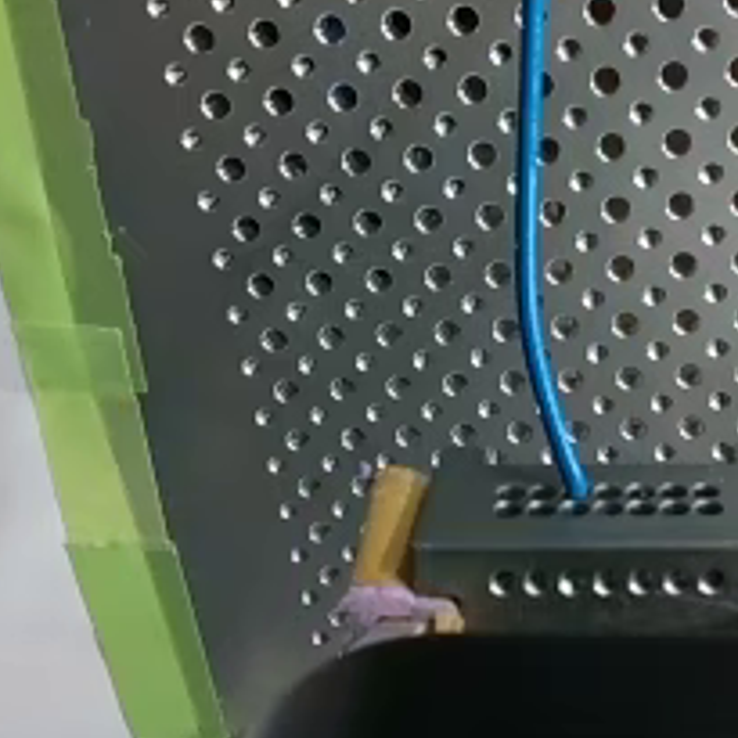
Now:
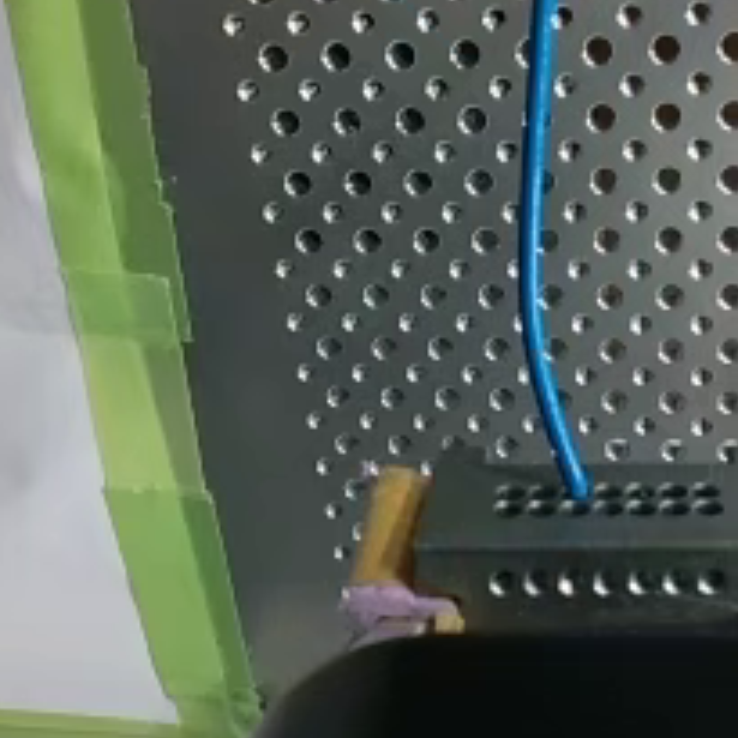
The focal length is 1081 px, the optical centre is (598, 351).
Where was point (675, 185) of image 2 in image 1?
[624, 214]
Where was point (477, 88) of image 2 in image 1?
[421, 126]
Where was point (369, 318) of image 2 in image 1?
[325, 360]
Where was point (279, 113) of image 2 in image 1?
[224, 160]
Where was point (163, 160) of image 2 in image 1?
[110, 211]
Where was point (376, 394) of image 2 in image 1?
[336, 435]
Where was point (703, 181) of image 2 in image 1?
[651, 209]
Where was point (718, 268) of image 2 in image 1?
[671, 294]
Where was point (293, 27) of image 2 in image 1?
[234, 74]
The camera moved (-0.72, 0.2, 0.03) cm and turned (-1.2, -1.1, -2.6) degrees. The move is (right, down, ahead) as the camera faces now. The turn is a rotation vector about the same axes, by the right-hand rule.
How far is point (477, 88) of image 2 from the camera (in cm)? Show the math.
In image 1: (421, 126)
Lens distortion: small
With the camera's turn undone = (421, 126) rotated by (1.2, 1.1, 2.6) degrees = (452, 96)
Shift in x = 452 - 477 = -25 px
Pixels from centre = 452 - 598 = -146 px
Depth = (focal length * move right - pixels from centre * move ahead) / shift = (1081 * (-0.72) - (-146) * 0.03) / (-25) = (-778.32 - (-4.38)) / (-25) = -773.94 / (-25) = 31.0 cm
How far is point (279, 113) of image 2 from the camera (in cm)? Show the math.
In image 1: (224, 160)
Lens distortion: small
With the camera's turn undone = (224, 160) rotated by (1.2, 1.1, 2.6) degrees = (255, 122)
Shift in x = 255 - 279 = -24 px
Pixels from centre = 255 - 598 = -343 px
Depth = (focal length * move right - pixels from centre * move ahead) / shift = (1081 * (-0.72) - (-343) * 0.03) / (-24) = (-778.32 - (-10.29)) / (-24) = -768.03 / (-24) = 32.0 cm
